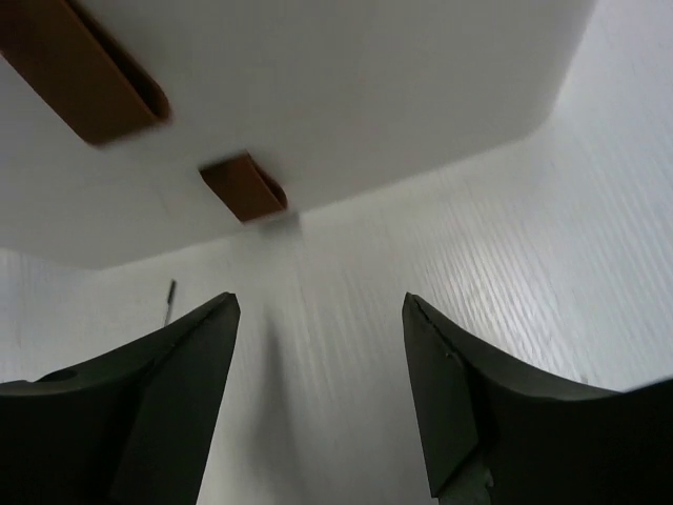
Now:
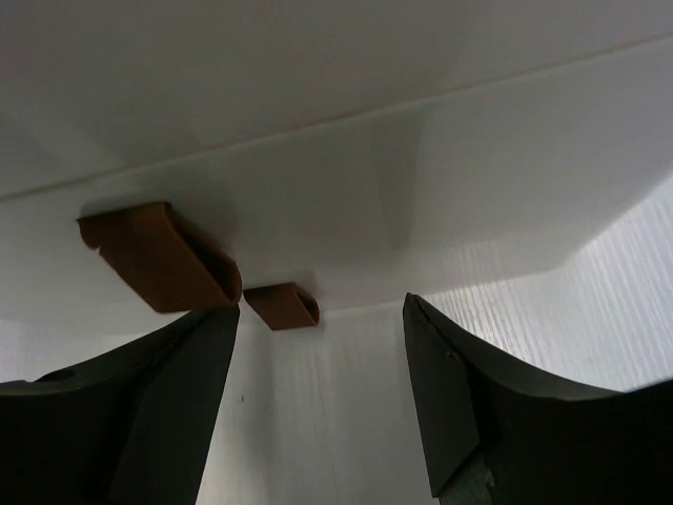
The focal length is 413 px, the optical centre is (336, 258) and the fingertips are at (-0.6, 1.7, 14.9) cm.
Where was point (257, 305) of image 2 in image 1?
[218, 190]
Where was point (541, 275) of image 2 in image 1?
[519, 142]
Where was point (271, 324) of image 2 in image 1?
[237, 213]
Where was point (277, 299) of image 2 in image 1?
[238, 180]
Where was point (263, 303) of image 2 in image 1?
[224, 188]
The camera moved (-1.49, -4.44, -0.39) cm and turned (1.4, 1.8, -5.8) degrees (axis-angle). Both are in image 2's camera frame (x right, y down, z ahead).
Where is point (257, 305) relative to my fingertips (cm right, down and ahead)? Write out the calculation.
In image 1: (218, 190)
Lens distortion: small
Corrected for the turn = (218, 190) rotated by (-1.4, -1.8, 5.8) degrees = (211, 187)
Disparity in y = 187 - 305 = -118 px
Pixels from centre = 187 - 258 = -71 px
Depth = (focal length · move down - pixels from centre · move ahead) / disparity = (413 · (-4.44) - (-71) · (-0.39)) / (-118) = (-1833.72 - 27.69) / (-118) = -1861.41 / (-118) = 15.8 cm
Right of the camera = (x - centre x) · depth / focal length = (257 - 336) · 15.8 / 413 = -3.0 cm
Down from the camera = (y - centre y) · depth / focal length = (305 - 258) · 15.8 / 413 = 1.8 cm
Offset = (right, down, depth) - fingertips = (-3.0, 1.8, 15.8) - (-0.6, 1.7, 14.9) = (-2.4, 0.1, 0.9) cm
Between the fingers? maybe
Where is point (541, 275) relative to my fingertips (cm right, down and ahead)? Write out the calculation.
In image 1: (519, 142)
Lens distortion: small
Corrected for the turn = (519, 142) rotated by (-1.4, -1.8, 5.8) degrees = (513, 172)
Disparity in y = 172 - 275 = -103 px
Pixels from centre = 172 - 258 = -86 px
Depth = (focal length · move down - pixels from centre · move ahead) / disparity = (413 · (-4.44) - (-86) · (-0.39)) / (-103) = (-1833.72 - 33.54) / (-103) = -1867.26 / (-103) = 18.1 cm
Right of the camera = (x - centre x) · depth / focal length = (541 - 336) · 18.1 / 413 = 9.0 cm
Down from the camera = (y - centre y) · depth / focal length = (275 - 258) · 18.1 / 413 = 0.7 cm
Offset = (right, down, depth) - fingertips = (9.0, 0.7, 18.1) - (-0.6, 1.7, 14.9) = (9.6, -1.0, 3.2) cm
Between the fingers? no
